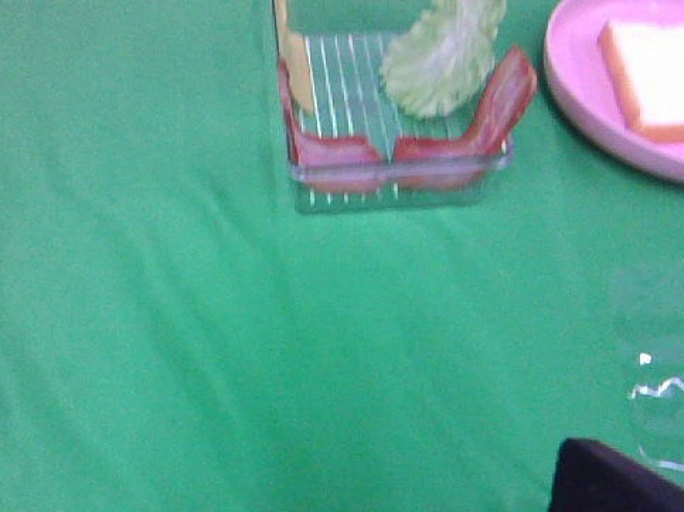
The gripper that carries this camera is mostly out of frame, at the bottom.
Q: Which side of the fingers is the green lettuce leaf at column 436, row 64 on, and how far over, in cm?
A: 11.8 cm to the right
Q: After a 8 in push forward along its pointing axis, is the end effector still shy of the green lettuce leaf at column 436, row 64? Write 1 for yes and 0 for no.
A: 1
